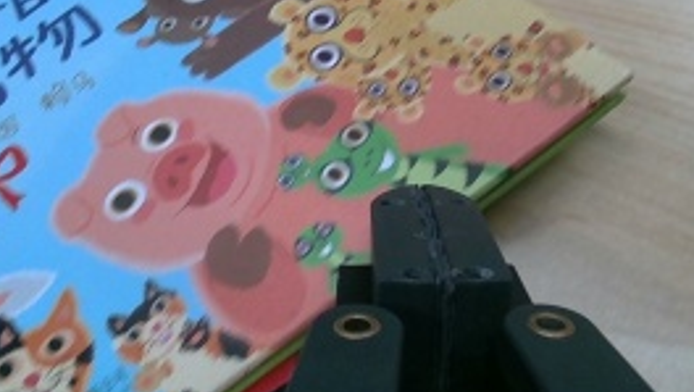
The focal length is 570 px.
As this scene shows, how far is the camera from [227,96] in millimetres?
144

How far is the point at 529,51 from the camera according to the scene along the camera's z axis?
13.2 centimetres

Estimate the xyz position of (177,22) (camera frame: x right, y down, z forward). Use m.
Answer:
(-0.047, -0.049, 0.162)

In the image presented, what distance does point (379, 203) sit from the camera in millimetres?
93

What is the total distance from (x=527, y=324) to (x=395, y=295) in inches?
0.66

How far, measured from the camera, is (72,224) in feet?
0.439

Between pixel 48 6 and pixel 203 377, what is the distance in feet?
0.431

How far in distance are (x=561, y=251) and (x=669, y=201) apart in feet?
0.092

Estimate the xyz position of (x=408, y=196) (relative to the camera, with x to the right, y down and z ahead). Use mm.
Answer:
(10, 0, 95)

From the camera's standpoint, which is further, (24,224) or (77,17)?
(77,17)

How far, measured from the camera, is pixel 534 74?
0.421 ft

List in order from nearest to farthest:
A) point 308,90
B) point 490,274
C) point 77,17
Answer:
point 490,274, point 308,90, point 77,17

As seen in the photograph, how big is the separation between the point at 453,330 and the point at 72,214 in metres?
0.100

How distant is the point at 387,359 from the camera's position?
6.4 centimetres

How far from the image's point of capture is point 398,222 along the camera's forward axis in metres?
0.088

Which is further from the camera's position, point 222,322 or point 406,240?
point 222,322

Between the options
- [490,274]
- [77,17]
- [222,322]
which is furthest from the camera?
[77,17]

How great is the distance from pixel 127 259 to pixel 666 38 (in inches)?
5.82

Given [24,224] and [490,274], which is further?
[24,224]

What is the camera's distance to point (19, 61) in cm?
16.8

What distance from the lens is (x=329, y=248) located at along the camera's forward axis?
11.7cm

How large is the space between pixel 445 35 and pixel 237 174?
6.0 cm

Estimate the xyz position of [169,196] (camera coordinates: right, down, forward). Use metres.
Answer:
(-0.040, 0.000, 0.132)
